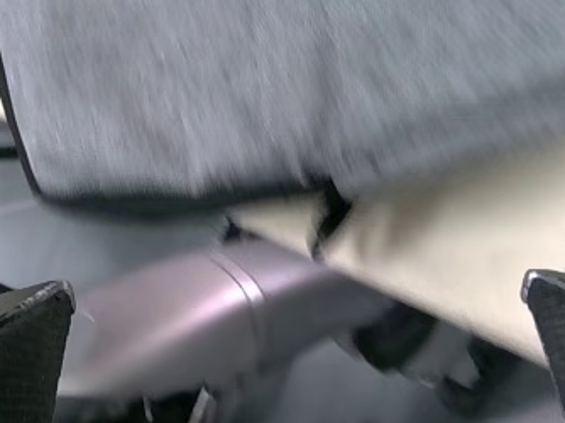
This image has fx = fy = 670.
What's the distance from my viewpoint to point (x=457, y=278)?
11.9 cm

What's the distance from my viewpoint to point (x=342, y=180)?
12.2 cm

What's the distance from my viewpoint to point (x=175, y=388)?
40.2 cm

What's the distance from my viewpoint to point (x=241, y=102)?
12.3 cm

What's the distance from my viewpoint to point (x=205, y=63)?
12.5 cm

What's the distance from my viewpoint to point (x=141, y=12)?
13.2 cm

